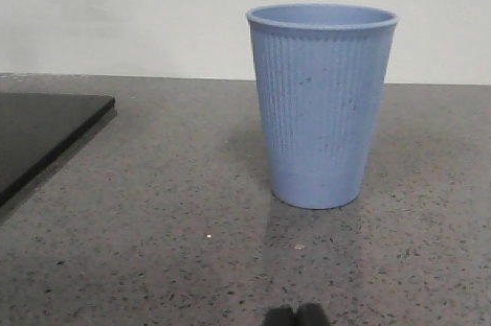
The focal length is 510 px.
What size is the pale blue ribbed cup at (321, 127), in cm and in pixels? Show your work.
Physical size ≈ 12.5 cm
Endpoints: (321, 4), (321, 209)
Size in pixels = 209 - 4 = 205 px
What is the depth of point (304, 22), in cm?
31.5
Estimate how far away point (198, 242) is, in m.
0.271
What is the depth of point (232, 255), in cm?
26.2
